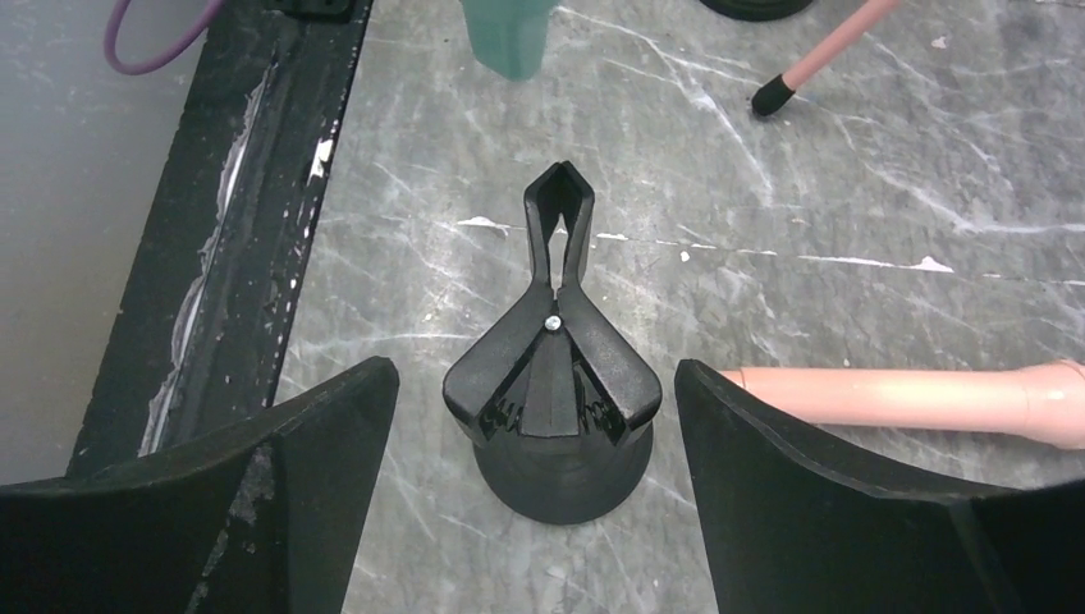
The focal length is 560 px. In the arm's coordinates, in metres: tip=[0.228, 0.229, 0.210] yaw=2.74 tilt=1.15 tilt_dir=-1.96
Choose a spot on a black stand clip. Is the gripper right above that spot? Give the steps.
Black stand clip: pixel (552, 384)
Spot straight below the gripper: (531, 374)
Offset right in the picture ~ 0.006 m
Offset up in the picture ~ -0.005 m
Picture right, in the arm's axes = (cos(yaw), sin(yaw)) = (cos(2.74), sin(2.74)) = (-0.920, 0.391)
Picture up, in the arm's axes = (-sin(yaw), cos(yaw)) = (-0.391, -0.920)
Move = offset right * picture right + offset up * picture up = 0.006 * (-0.920, 0.391) + (-0.005) * (-0.391, -0.920) = (-0.004, 0.007) m
New position = tip + move = (0.228, 0.229) + (-0.004, 0.007) = (0.224, 0.236) m
Distance to move = sqrt((-0.004)**2 + 0.007**2) = 0.008 m
Lined up (within 0.02 m)? 0.008 < 0.02, so yes
